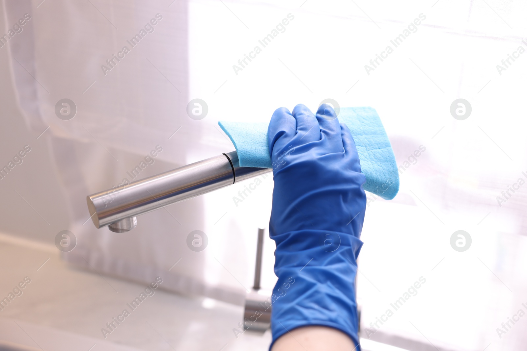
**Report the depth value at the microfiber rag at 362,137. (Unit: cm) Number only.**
54.9

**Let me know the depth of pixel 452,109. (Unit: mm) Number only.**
619

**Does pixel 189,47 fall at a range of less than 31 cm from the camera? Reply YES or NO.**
NO

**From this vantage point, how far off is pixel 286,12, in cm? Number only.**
64.1

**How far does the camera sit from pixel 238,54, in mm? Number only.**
676

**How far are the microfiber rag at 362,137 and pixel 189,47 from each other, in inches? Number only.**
10.8

